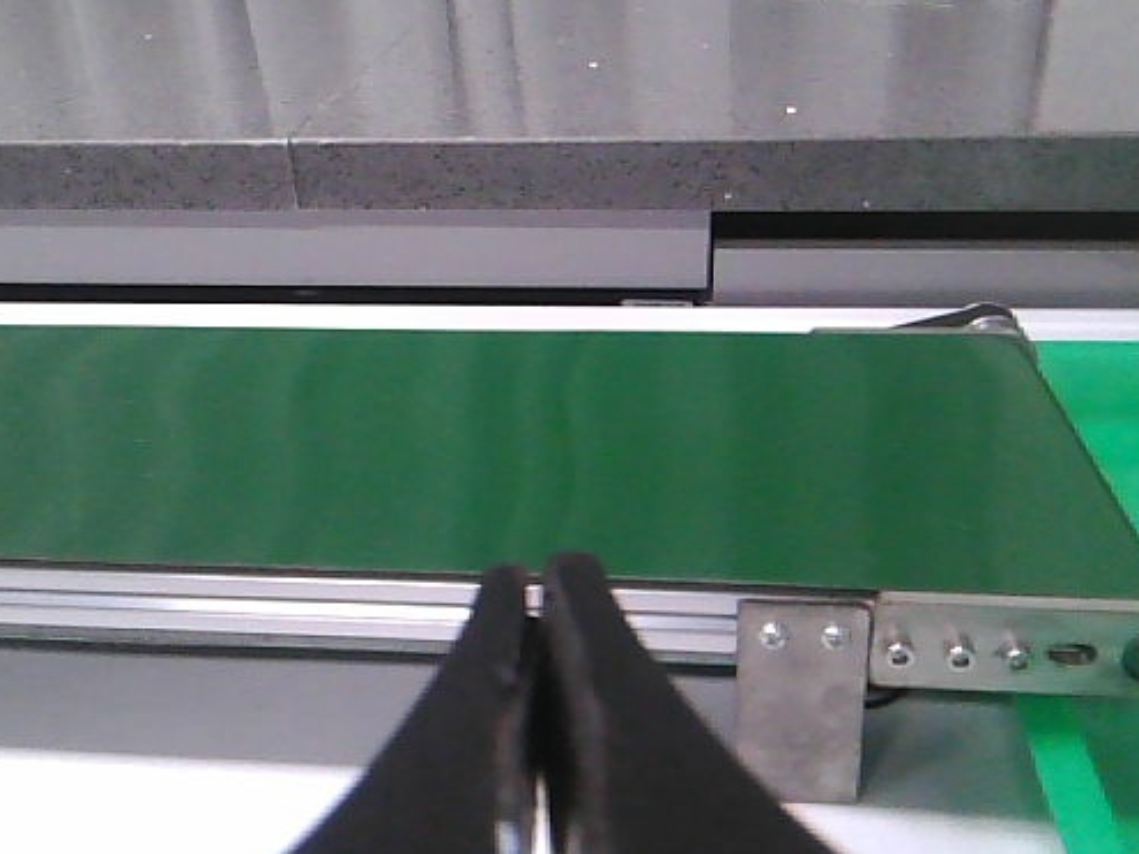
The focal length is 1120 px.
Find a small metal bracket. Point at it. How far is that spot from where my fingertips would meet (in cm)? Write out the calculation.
Where the fingertips would meet: at (554, 645), depth ≈ 11.7 cm
Small metal bracket: at (801, 650), depth ≈ 29.4 cm
Forward = object depth - fingertip depth = 29.4 - 11.7 = 17.7 cm
Right of the fingertips ≈ 6.5 cm
Down from the fingertips ≈ 4.9 cm
Total distance = √(forward² + right² + down²) = √(17.7² + 6.5² + 4.9²) = 19.5 cm
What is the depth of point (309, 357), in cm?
42.7
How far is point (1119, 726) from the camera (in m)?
0.332
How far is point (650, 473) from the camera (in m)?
0.345
